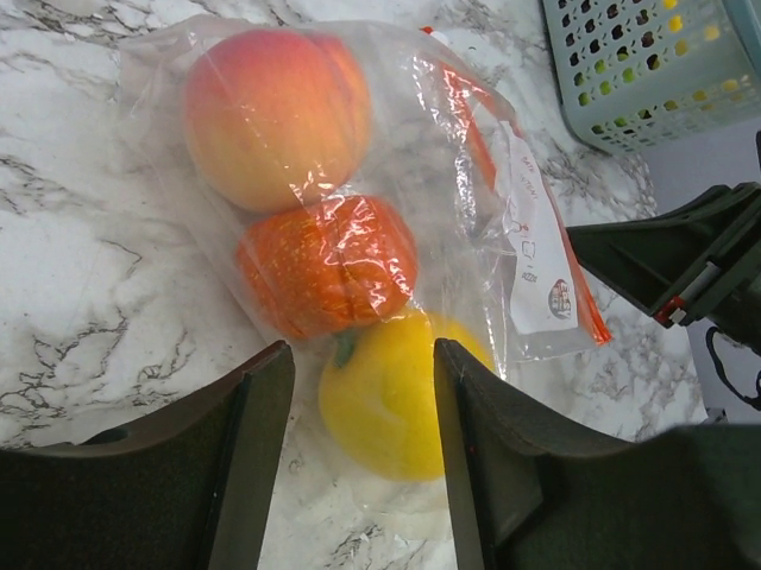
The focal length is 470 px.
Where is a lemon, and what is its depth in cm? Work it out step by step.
Position in the image: (378, 397)
Edges: (363, 465), (433, 315)
Apparent span = √((433 - 363)² + (465 - 315)²) = 166 px
Actual span ≈ 7.0 cm
Depth = focal length · actual span / apparent span = 470 · 7.0 / 166 = 19.8 cm
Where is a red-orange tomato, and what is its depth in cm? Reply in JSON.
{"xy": [328, 266], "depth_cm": 16.9}
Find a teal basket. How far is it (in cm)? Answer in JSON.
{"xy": [654, 71], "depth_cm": 42.1}
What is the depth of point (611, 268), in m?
0.318
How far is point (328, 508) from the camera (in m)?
0.227
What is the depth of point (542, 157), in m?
0.452
